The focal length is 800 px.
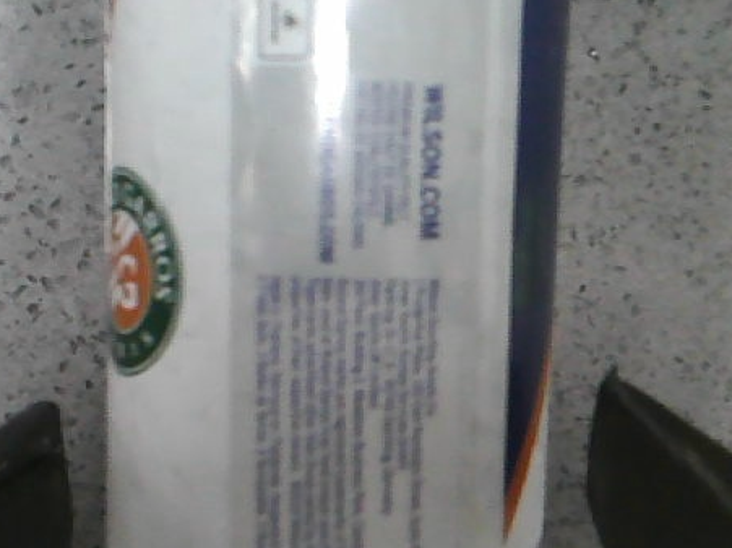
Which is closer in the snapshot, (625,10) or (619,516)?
(619,516)

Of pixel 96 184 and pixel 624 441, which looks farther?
pixel 96 184

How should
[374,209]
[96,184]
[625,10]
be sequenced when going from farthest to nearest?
[625,10] > [96,184] > [374,209]

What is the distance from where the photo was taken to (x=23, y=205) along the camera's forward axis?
0.507 ft

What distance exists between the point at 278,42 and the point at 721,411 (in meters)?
0.178

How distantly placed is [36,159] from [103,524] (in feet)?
0.254

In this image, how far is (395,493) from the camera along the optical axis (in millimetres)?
90

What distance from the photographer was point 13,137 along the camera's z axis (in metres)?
0.152

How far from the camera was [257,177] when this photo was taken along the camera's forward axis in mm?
81

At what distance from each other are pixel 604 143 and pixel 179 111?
13.6cm

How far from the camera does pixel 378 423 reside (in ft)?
0.289

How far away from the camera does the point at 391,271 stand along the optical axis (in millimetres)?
85

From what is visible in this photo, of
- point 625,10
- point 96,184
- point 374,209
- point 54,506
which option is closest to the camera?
point 374,209

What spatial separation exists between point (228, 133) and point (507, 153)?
3.1 cm

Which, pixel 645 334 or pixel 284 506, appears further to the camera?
pixel 645 334

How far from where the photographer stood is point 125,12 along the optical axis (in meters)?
0.084

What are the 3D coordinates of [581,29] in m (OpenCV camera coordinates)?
(0.050, -0.057, 0.188)

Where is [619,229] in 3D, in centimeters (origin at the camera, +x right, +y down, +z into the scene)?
(6.1, -1.1, 19.8)

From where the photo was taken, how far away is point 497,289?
91mm

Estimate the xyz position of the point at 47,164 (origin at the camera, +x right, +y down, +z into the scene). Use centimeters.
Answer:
(-6.3, -2.2, 15.5)

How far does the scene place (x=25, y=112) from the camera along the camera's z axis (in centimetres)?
15.2

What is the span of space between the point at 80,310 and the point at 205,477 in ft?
0.276

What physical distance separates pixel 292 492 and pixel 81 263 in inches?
3.58
